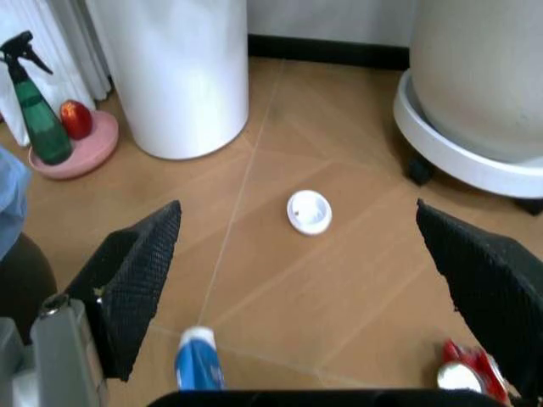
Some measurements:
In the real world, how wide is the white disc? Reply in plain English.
Approximately 9.4 cm.
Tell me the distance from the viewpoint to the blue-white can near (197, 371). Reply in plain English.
Approximately 36.3 cm.
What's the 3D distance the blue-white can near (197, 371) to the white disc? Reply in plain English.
Just about 32.0 cm.
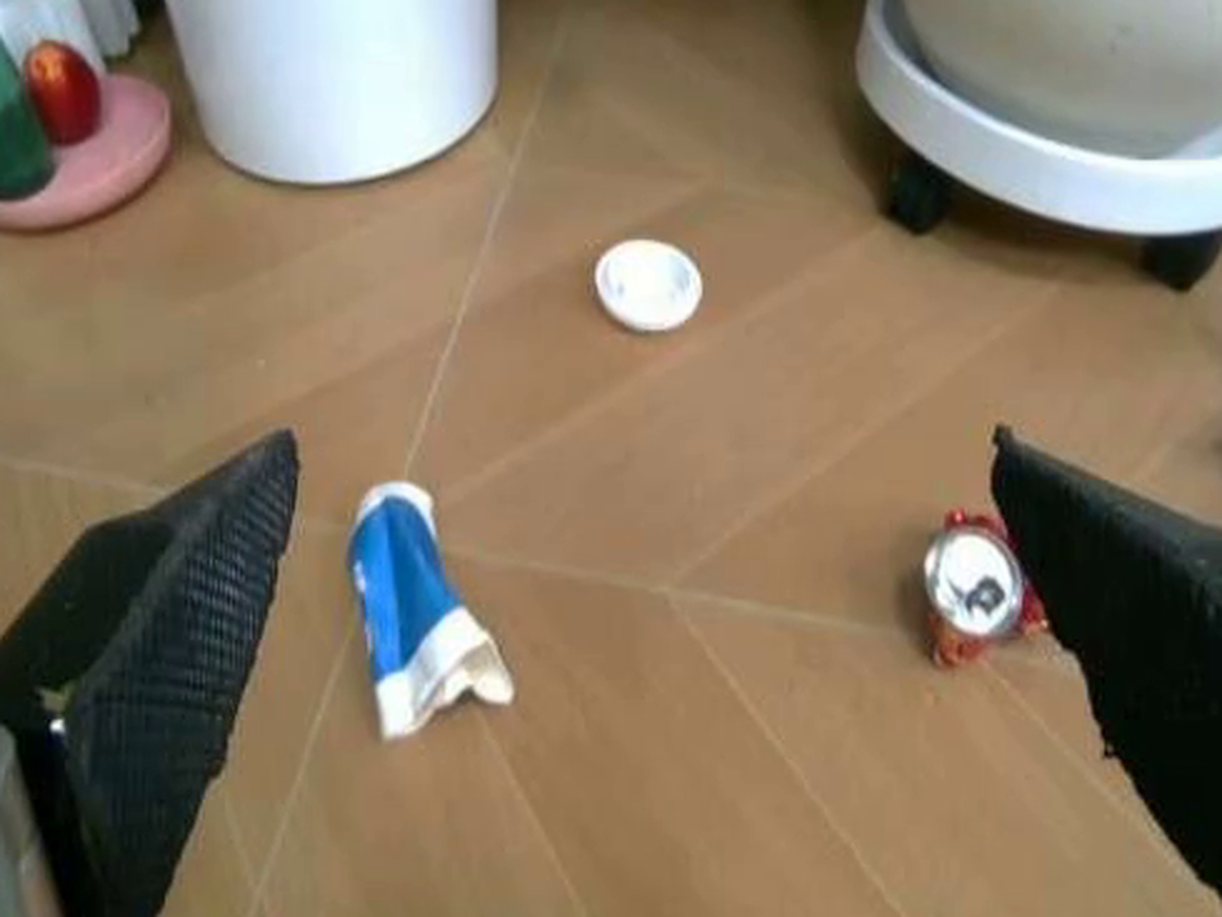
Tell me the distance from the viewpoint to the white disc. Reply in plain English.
Approximately 70.4 cm.
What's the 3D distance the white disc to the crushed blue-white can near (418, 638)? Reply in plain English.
Just about 33.9 cm.
